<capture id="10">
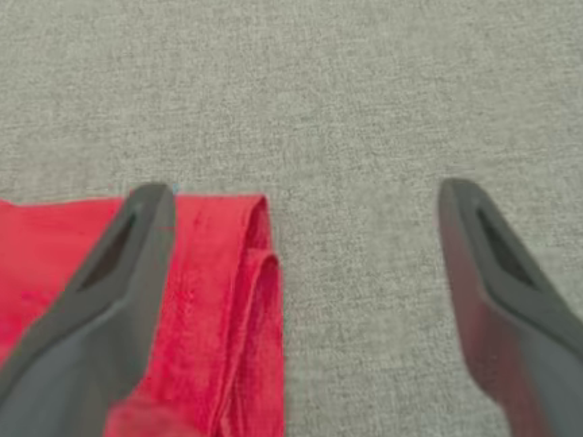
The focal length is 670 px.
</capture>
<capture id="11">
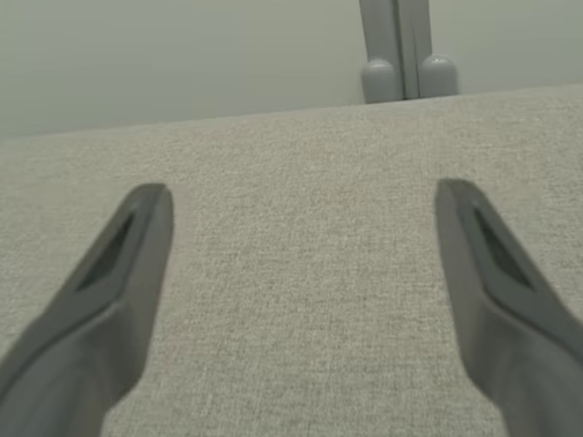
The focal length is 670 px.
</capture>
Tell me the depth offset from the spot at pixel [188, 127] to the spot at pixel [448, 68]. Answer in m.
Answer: The spot at pixel [448, 68] is more remote from the camera than the spot at pixel [188, 127] by 0.294 meters.
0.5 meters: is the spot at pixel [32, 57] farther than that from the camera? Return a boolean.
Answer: True
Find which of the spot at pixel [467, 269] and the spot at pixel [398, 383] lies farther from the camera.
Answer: Of the two, the spot at pixel [467, 269] and the spot at pixel [398, 383], the farther is the spot at pixel [398, 383].
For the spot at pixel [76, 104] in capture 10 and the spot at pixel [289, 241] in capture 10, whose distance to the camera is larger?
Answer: Of the spot at pixel [76, 104] in capture 10 and the spot at pixel [289, 241] in capture 10, the more distant from the viewpoint is the spot at pixel [76, 104] in capture 10.
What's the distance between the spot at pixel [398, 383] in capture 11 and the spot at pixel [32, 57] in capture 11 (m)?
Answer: The actual distance between the spot at pixel [398, 383] in capture 11 and the spot at pixel [32, 57] in capture 11 is close to 0.720 meters.
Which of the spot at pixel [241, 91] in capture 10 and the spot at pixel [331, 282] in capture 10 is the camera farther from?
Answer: In terms of distance to the camera, between the spot at pixel [241, 91] in capture 10 and the spot at pixel [331, 282] in capture 10 the larger belongs to the spot at pixel [241, 91] in capture 10.
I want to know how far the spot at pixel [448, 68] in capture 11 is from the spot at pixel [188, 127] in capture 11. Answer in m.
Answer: Taking depth into account, the spot at pixel [448, 68] in capture 11 and the spot at pixel [188, 127] in capture 11 are 0.396 meters apart.
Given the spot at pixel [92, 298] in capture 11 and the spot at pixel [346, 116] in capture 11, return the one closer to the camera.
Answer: Weighing the spot at pixel [92, 298] in capture 11 against the spot at pixel [346, 116] in capture 11 for camera distance, the nearer is the spot at pixel [92, 298] in capture 11.
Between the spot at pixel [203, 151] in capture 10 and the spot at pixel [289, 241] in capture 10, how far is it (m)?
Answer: The real-world distance between the spot at pixel [289, 241] in capture 10 and the spot at pixel [203, 151] in capture 10 is approximately 0.047 meters.
